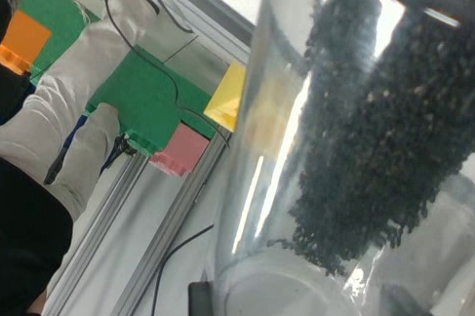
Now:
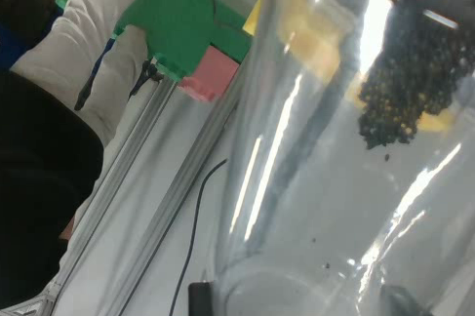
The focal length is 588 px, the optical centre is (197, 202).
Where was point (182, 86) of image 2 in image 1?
[154, 161]
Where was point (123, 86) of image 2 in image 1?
[95, 160]
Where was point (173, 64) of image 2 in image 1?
[144, 140]
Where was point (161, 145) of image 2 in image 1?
[133, 218]
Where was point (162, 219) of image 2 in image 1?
[132, 293]
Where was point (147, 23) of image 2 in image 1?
[119, 101]
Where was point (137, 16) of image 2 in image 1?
[108, 94]
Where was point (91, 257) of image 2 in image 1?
out of view
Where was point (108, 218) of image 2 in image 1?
[78, 292]
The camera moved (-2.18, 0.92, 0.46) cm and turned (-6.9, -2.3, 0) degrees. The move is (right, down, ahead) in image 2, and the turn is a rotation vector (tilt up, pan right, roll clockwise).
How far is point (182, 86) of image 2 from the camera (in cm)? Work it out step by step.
Same point in image 1: (154, 161)
Lens distortion: small
Corrected for the turn = (154, 161) rotated by (6.9, 2.3, 0) degrees = (177, 89)
Disparity in x = 177 - 182 = -5 px, too small to triangulate
Depth ~ 254.7 cm
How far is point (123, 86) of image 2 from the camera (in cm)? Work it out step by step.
Same point in image 1: (95, 160)
Lens distortion: small
Corrected for the turn = (95, 160) rotated by (6.9, 2.3, 0) degrees = (118, 88)
Disparity in x = 118 - 123 = -5 px, too small to triangulate
Depth ~ 206.2 cm
